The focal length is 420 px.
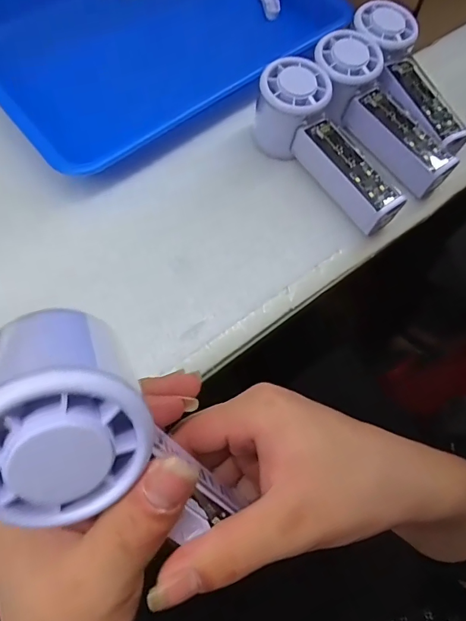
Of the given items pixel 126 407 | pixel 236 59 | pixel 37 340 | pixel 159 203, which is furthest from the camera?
pixel 236 59

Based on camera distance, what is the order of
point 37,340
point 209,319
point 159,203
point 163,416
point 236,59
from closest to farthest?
point 37,340, point 163,416, point 209,319, point 159,203, point 236,59

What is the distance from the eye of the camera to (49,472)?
134 millimetres

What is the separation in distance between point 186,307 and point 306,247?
108mm

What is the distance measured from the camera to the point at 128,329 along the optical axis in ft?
0.98

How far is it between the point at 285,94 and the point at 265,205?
86 millimetres

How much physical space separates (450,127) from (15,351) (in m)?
0.38

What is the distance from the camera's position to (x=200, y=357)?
29.8 cm

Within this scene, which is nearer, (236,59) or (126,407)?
(126,407)

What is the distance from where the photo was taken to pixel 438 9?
40.6 centimetres

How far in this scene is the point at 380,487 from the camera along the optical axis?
193mm

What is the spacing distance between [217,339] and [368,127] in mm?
229

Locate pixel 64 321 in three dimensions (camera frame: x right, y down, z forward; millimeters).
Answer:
(-66, 4, 165)

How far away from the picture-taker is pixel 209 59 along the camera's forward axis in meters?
0.46

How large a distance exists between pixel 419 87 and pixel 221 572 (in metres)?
0.40

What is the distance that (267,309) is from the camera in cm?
31.6

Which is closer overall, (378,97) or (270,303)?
(270,303)

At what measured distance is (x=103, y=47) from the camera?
1.524 feet

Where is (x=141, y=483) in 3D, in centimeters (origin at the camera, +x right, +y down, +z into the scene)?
(-3.1, 6.0, 14.4)

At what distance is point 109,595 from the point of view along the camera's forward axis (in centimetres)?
15.0

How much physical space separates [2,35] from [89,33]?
0.09 meters

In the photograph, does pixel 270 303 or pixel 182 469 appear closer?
pixel 182 469

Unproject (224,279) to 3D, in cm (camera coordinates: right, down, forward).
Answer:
(-0.7, -2.4, 32.5)
